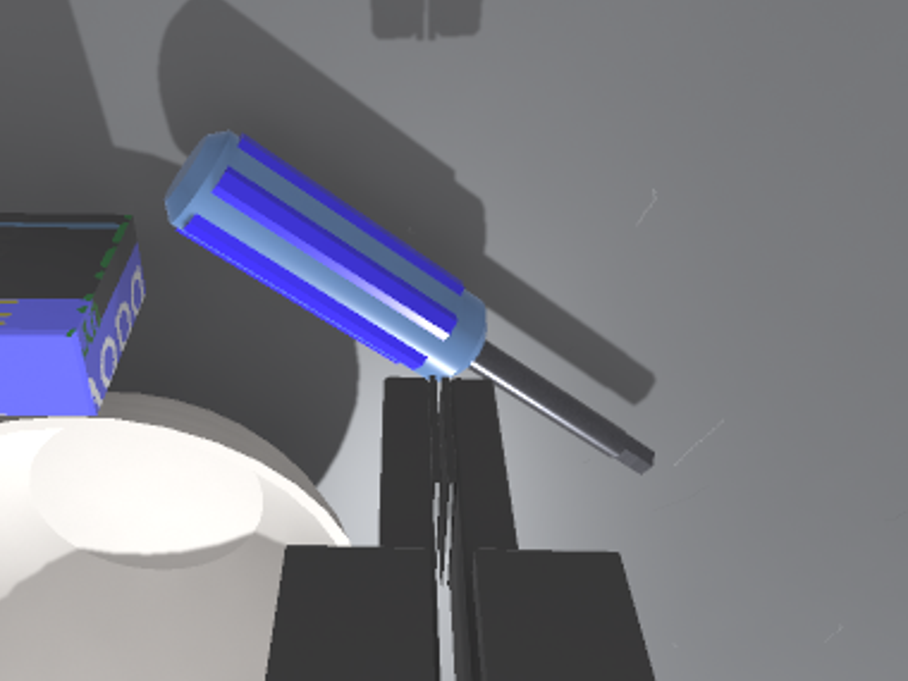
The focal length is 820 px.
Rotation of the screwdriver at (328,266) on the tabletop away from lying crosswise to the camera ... 41 deg
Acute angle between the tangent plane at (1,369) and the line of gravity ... 90 deg
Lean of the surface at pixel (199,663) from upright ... 31 deg
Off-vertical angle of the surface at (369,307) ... 83 deg
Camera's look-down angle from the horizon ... 51 deg
